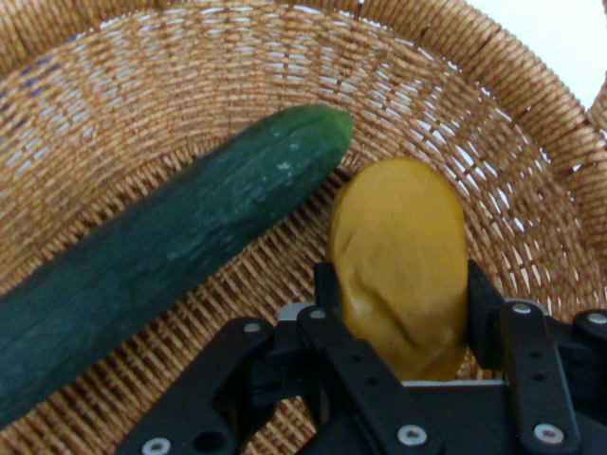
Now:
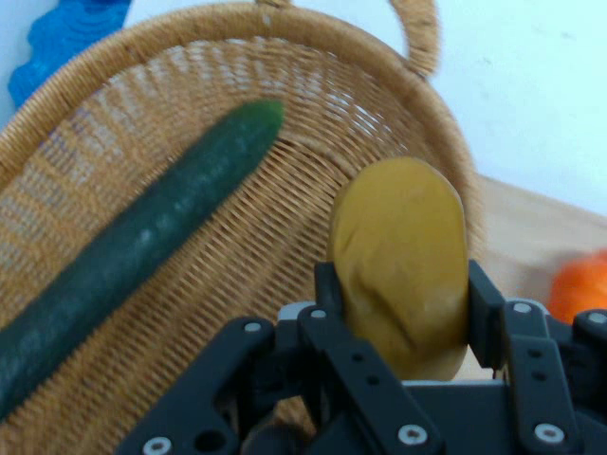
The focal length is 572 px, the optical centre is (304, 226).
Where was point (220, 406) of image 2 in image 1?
on the gripper
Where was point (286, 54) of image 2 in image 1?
[379, 48]
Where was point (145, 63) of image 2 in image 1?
[162, 10]
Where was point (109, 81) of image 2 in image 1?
[100, 25]
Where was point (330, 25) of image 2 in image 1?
[473, 22]
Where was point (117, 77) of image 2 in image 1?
[113, 21]
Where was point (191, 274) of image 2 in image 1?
[166, 343]
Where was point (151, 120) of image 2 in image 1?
[149, 97]
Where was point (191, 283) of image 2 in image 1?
[163, 357]
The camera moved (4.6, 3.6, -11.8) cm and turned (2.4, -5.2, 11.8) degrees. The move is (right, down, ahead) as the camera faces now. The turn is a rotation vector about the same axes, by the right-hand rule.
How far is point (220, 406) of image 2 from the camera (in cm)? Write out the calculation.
Same point in image 1: it moves with the camera, so can't triangulate
Depth by eye ≈ 11.6 cm
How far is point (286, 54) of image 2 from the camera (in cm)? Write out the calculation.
Same point in image 1: (379, 48)
Lens distortion: small
With the camera's turn undone = (379, 48) rotated by (-2.4, 5.2, -11.8) degrees = (395, 55)
Parallax in x = 395 − 286 = 109 px
Pixels from centre = 395 − 304 = 91 px
Depth = (focal length × move right − pixels from centre × move ahead) / parallax = (572 × 4.6 − 91 × (-11.8)) / 109 = (2631.2 − (-1073.8)) / 109 = 3705 / 109 = 34.0 cm
